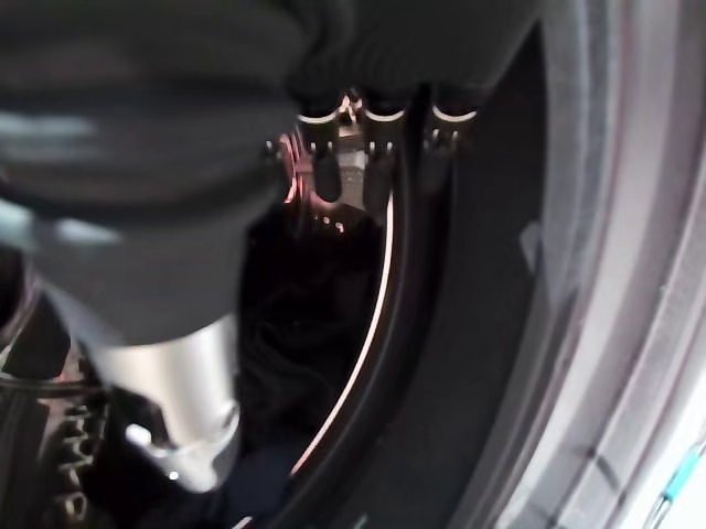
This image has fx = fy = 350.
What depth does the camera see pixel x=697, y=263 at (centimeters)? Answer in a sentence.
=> From the lens, pixel x=697, y=263 is about 10.8 centimeters away.
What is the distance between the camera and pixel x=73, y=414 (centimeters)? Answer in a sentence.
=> The depth of pixel x=73, y=414 is 14.5 centimeters.
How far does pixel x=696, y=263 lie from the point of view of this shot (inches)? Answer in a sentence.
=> Pixel x=696, y=263 has a depth from the camera of 4.2 inches.
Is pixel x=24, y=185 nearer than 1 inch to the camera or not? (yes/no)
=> No
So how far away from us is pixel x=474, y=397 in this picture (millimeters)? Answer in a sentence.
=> The camera is separated from pixel x=474, y=397 by 131 millimeters.
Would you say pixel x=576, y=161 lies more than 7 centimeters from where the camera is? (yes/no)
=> Yes
